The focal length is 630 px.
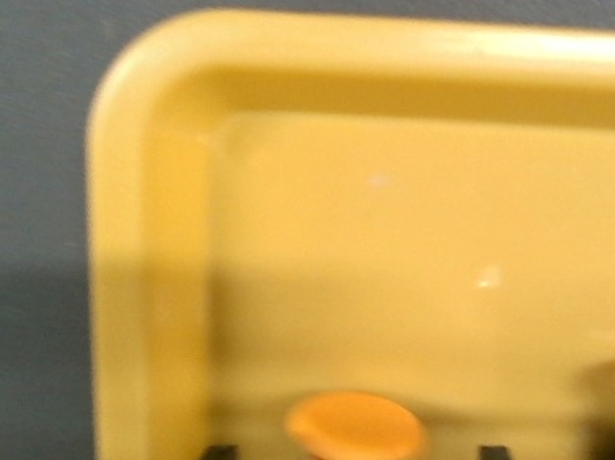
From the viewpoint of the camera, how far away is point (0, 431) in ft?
0.738

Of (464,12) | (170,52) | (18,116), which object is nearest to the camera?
(170,52)

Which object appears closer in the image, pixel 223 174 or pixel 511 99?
pixel 511 99

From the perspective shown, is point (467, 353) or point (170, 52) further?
point (467, 353)

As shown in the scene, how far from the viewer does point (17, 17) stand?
207 mm

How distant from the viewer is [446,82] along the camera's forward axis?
16.8cm

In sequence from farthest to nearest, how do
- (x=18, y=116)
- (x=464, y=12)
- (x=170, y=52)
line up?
(x=18, y=116) > (x=464, y=12) > (x=170, y=52)

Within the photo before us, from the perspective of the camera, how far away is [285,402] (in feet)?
0.681

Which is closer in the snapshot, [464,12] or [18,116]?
[464,12]

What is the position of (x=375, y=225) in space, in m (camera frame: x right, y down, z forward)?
(0.022, -0.001, 0.197)

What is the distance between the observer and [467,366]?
0.199 metres

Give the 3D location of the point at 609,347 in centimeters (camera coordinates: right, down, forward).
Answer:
(9.8, 3.8, 19.3)

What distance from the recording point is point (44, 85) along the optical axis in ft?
0.683

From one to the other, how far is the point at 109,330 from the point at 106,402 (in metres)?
0.021

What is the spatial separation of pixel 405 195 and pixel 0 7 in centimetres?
13.6

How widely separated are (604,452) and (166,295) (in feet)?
0.496

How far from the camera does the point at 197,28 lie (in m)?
0.168

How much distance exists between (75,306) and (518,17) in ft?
0.553

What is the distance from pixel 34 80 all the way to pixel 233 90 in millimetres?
69

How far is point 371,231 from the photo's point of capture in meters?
0.197

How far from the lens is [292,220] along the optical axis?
200 millimetres

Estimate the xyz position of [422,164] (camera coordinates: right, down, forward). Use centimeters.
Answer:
(3.6, -2.0, 19.3)
